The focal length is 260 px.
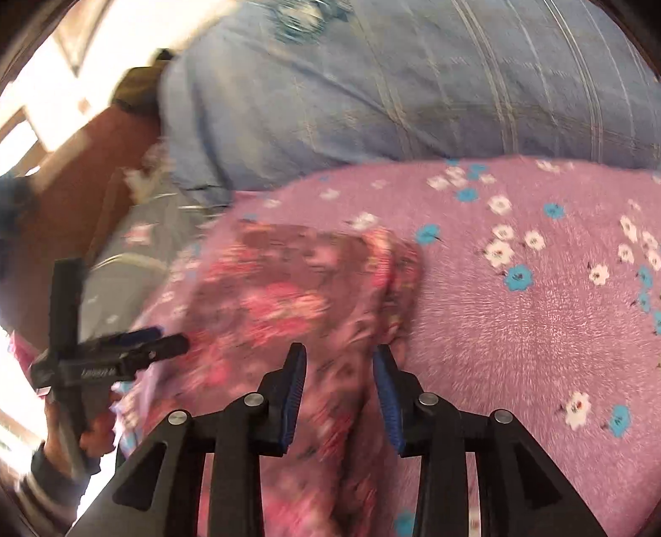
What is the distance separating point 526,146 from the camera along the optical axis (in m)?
0.236

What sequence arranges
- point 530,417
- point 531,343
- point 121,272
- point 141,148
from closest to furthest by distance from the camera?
point 530,417 < point 531,343 < point 121,272 < point 141,148

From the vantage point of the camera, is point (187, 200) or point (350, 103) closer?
point (350, 103)

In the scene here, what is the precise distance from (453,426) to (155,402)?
0.240 metres

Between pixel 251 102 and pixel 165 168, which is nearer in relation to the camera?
pixel 251 102

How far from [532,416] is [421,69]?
37.1cm

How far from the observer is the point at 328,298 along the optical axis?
0.531ft

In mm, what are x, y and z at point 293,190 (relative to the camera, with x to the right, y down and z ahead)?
(-63, -135, 429)

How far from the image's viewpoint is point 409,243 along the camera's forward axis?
197 mm

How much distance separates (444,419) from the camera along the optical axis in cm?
6.2

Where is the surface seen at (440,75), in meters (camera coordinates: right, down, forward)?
(0.137, -0.247, 0.239)

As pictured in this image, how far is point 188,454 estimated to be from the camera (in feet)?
0.165

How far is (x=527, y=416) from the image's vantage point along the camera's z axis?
8.8cm

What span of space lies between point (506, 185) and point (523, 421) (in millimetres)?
216

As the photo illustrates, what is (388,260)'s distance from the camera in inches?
6.65

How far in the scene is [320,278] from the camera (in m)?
0.176

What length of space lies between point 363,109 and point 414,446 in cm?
39.5

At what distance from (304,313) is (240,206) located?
0.418 m

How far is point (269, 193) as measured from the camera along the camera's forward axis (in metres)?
0.479

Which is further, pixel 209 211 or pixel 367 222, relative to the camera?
pixel 209 211

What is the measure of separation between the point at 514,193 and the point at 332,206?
0.214 metres

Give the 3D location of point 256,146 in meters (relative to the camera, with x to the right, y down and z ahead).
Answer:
(-0.149, -0.247, 0.467)

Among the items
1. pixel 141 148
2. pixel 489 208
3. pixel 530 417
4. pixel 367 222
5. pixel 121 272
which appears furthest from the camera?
pixel 141 148
